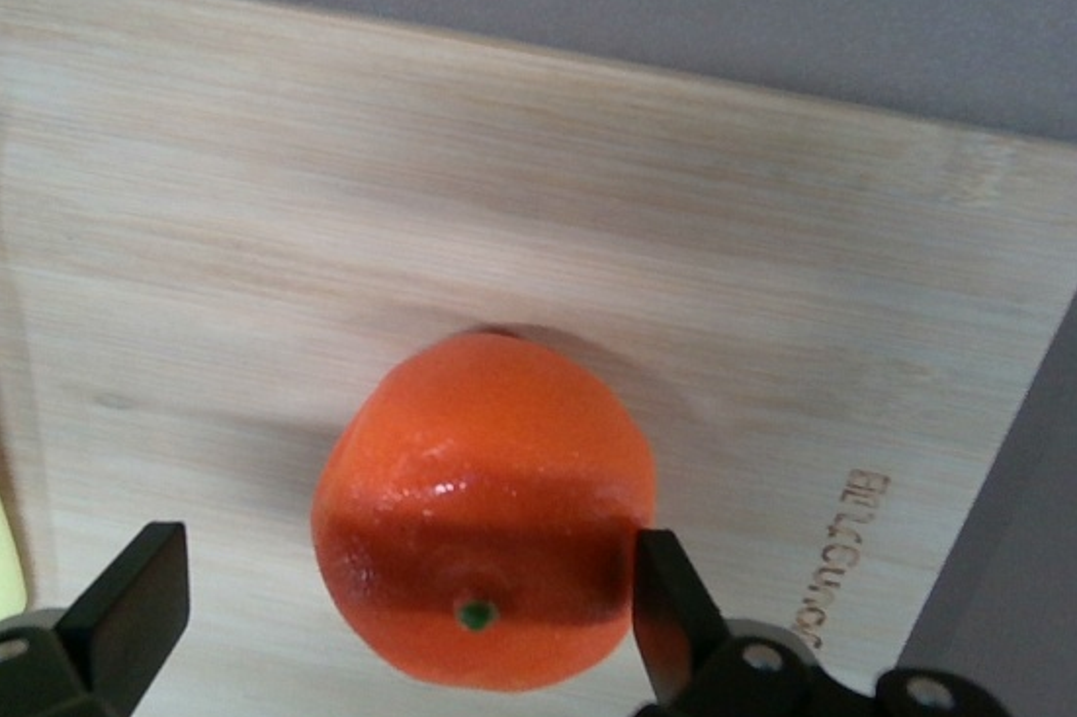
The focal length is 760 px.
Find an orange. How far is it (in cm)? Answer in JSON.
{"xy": [485, 489], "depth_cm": 14.1}
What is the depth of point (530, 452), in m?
0.143
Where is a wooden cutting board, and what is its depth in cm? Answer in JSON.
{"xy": [243, 202], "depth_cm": 18.1}
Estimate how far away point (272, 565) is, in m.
0.215
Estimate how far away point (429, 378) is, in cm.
15.7
